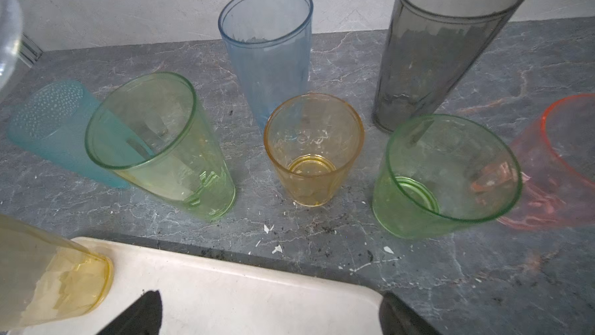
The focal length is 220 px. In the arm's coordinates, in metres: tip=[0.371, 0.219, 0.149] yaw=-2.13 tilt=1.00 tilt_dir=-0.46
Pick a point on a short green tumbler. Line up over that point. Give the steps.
Short green tumbler: at (424, 194)
Spot straight below the gripper: (294, 309)
Offset right in the image ≈ 0.143 m
Offset up in the image ≈ 0.101 m
Image right, in the arm's axes = (cos(yaw), sin(yaw)) = (cos(-2.13), sin(-2.13)) = (-0.531, -0.848)
Image up, in the arm's axes = (-sin(yaw), cos(yaw)) = (0.848, -0.531)
Move = offset right * image right + offset up * image up = 0.143 * (-0.531, -0.848) + 0.101 * (0.848, -0.531) = (0.010, -0.175) m
Goal = tip + move = (0.371, 0.219) + (0.010, -0.175) = (0.381, 0.044) m
Distance to move = sqrt(0.010^2 + (-0.175)^2) = 0.175 m
Lined up to begin with (within 0.02 m)? 0.175 >= 0.02, so no
